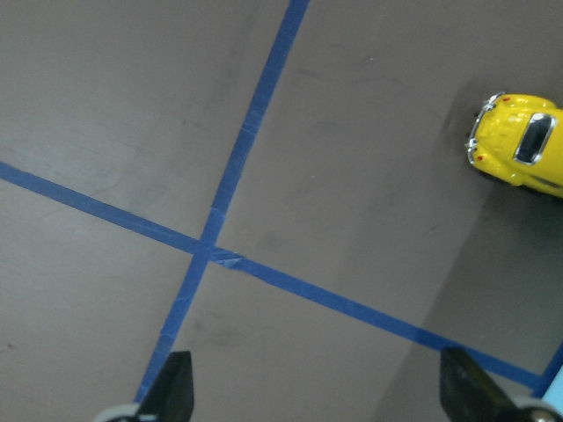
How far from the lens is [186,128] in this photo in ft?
0.778

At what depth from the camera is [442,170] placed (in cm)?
24.0

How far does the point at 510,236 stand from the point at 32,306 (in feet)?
0.992

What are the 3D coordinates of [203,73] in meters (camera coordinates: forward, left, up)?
(0.231, 0.047, 0.077)

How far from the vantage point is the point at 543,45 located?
0.227m

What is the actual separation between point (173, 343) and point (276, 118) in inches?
6.17

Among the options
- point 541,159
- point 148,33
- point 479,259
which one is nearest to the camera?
point 541,159

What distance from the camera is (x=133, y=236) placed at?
24.9 cm

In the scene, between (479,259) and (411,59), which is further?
(479,259)

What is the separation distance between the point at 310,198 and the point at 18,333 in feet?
0.683

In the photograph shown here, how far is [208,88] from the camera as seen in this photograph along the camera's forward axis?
233 mm

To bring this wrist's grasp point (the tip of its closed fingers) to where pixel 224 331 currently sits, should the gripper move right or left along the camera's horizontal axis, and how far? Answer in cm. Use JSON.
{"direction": "left", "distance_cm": 5.0}

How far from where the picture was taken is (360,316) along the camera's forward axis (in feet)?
0.843

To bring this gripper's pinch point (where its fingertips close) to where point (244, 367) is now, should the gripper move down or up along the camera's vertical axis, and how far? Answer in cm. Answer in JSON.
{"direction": "down", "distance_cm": 4.3}

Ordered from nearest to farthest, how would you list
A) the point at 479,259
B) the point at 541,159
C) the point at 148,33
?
the point at 541,159
the point at 148,33
the point at 479,259

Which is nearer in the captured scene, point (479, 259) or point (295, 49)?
point (295, 49)

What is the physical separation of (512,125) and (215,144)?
0.162 metres

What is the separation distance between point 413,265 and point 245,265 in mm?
103

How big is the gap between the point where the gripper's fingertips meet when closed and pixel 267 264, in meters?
0.098

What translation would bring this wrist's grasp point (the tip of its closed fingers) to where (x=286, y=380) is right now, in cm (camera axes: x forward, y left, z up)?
(10.6, 1.1, -5.2)

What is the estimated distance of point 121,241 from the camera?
250mm

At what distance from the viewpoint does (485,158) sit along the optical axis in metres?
0.223

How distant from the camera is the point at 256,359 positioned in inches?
10.36

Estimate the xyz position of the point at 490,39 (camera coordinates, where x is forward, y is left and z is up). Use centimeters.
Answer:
(22.7, -11.4, 9.5)

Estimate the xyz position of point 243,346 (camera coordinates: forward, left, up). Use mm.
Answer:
(262, 28, -89)

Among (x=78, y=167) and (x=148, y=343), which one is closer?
(x=78, y=167)

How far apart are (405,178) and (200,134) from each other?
0.123 metres
